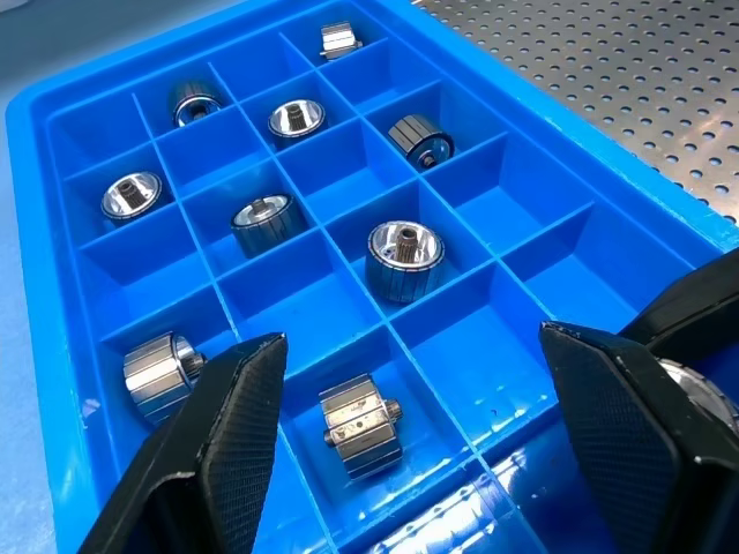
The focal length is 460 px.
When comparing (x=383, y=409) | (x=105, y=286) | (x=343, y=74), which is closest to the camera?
(x=383, y=409)

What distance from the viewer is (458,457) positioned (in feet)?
0.527

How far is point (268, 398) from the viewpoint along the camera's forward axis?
0.307ft

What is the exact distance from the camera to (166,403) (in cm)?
17.3

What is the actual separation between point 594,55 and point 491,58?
0.476 ft

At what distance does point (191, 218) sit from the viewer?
0.721 ft

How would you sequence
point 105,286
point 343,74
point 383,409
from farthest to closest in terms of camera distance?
1. point 343,74
2. point 105,286
3. point 383,409

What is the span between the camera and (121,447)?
0.151 meters

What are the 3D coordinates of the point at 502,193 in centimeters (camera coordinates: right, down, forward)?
(7.1, -4.5, 24.1)

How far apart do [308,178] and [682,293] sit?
0.604ft

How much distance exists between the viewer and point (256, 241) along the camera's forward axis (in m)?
0.214

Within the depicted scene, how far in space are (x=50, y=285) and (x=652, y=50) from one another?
38.5cm

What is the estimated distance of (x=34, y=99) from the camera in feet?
0.817

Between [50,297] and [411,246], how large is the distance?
5.59 inches

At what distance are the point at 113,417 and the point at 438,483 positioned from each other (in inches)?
4.43

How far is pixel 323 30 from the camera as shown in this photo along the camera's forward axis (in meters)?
0.286

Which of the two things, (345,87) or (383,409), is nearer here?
(383,409)

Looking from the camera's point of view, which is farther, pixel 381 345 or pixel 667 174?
pixel 667 174

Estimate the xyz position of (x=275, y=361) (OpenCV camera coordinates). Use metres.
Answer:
(-0.021, 0.018, 0.100)

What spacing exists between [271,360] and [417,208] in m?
0.140

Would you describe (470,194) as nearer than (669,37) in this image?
Yes

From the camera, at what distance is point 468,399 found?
0.604 feet

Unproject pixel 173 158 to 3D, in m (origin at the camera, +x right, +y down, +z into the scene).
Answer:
(-0.110, -0.068, 0.254)
